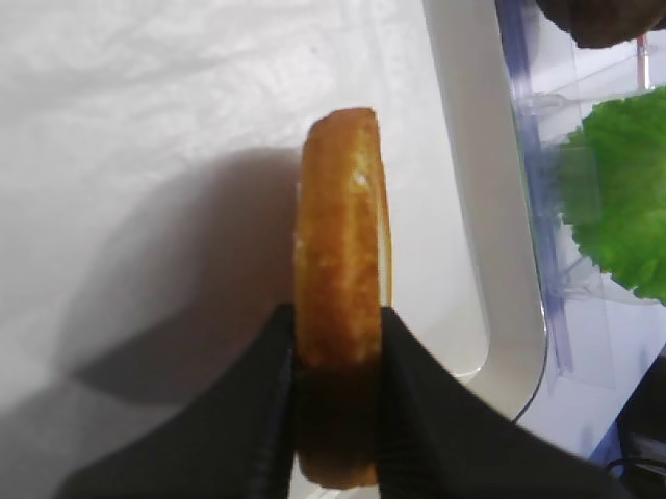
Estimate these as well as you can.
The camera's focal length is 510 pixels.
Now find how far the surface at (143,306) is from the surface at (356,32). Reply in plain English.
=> Going straight from the surface at (356,32) to the surface at (143,306) covers 11.7 cm.
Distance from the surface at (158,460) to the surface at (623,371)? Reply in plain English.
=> Straight-line distance, the surface at (623,371) to the surface at (158,460): 39.5 cm.
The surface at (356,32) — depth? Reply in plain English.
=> The estimated depth of the surface at (356,32) from the camera is 18.3 cm.
